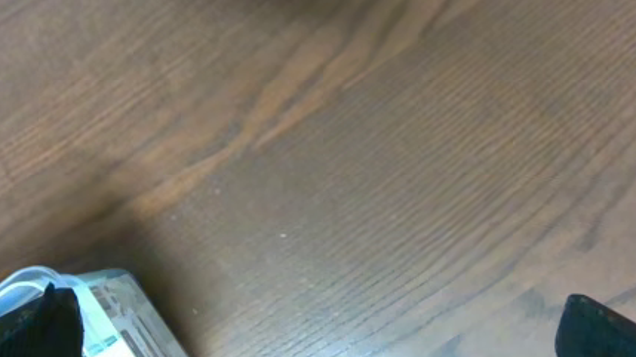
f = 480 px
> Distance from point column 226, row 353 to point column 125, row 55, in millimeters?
Somewhere around 229 mm.
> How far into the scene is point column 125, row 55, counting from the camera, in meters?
It's roughly 0.356 m from the lens.
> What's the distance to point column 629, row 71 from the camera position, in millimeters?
That's 316 mm.
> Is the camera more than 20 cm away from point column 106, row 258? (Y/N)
Y.
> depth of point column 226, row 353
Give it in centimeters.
Close to 33.9 cm.
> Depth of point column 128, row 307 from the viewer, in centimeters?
The depth is 30.6 cm.
